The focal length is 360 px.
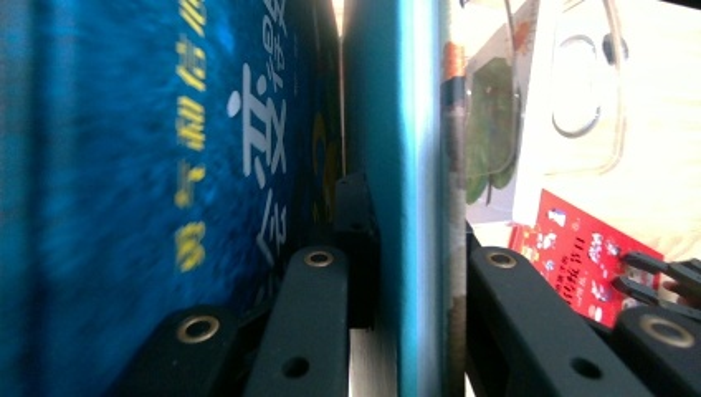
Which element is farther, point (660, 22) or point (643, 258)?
point (660, 22)

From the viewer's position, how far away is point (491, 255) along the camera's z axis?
0.07 m

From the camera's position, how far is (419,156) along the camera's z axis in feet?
0.20

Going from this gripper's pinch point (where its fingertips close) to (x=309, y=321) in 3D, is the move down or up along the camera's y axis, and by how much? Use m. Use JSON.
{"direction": "down", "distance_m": 0.018}

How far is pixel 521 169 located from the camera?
0.788 ft

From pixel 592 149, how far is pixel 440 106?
276 millimetres

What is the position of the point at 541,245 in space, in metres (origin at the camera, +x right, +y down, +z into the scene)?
(0.214, 0.053, 0.400)

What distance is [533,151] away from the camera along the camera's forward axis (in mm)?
243

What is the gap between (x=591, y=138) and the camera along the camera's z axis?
277 millimetres

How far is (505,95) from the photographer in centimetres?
27.7

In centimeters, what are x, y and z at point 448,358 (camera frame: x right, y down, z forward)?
(1.7, 2.7, 6.0)

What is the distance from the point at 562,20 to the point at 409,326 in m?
0.33

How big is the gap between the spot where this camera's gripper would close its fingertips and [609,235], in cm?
45.5

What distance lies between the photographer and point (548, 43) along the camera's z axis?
0.848 ft

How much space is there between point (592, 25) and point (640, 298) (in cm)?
32.0

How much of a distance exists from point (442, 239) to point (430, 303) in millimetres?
11

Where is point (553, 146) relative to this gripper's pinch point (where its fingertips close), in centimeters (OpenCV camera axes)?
(16.1, -4.6, 19.0)

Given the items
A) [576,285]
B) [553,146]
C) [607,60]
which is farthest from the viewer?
[576,285]

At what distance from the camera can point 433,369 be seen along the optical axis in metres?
0.06

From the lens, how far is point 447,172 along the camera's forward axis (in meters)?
0.06

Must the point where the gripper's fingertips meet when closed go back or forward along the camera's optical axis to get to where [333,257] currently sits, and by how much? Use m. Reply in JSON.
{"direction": "back", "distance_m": 0.036}

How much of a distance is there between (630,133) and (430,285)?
57.2 cm

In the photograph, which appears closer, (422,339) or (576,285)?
(422,339)

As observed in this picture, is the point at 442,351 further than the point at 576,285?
No

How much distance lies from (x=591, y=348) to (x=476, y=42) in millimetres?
381

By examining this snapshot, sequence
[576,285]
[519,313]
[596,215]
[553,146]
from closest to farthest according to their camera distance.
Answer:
[519,313]
[553,146]
[576,285]
[596,215]

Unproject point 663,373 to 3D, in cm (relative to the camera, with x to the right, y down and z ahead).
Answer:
(4.4, 2.4, 5.0)
